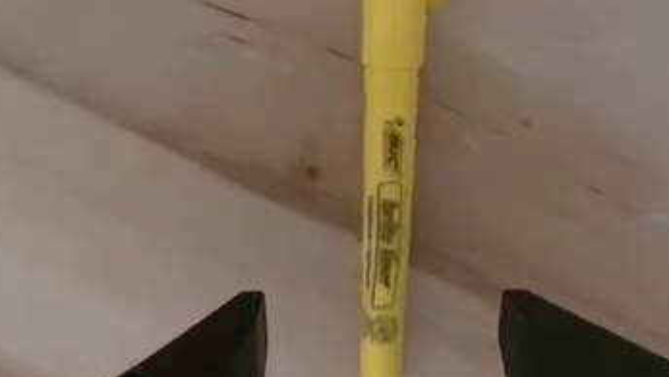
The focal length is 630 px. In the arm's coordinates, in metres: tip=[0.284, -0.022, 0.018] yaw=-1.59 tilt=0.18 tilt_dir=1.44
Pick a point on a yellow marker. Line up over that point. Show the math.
Yellow marker: pixel (383, 151)
Going straight down, the gripper lands at: (400, 271)
Error right in the image ≈ -0.004 m
Error up in the image ≈ 0.026 m
Image right, in the arm's axes = (cos(yaw), sin(yaw)) = (cos(-1.59), sin(-1.59)) = (-0.019, -1.000)
Image up, in the arm's axes = (-sin(yaw), cos(yaw)) = (1.000, -0.019)
Move = error right * image right + error up * image up = -0.004 * (-0.019, -1.000) + 0.026 * (1.000, -0.019) = (0.026, 0.004) m
Goal = tip + move = (0.284, -0.022) + (0.026, 0.004) = (0.310, -0.018) m
Length of the move = sqrt(0.026^2 + 0.004^2) = 0.026 m
Lined up before moving (within 0.02 m)? 0.026 >= 0.02, so no
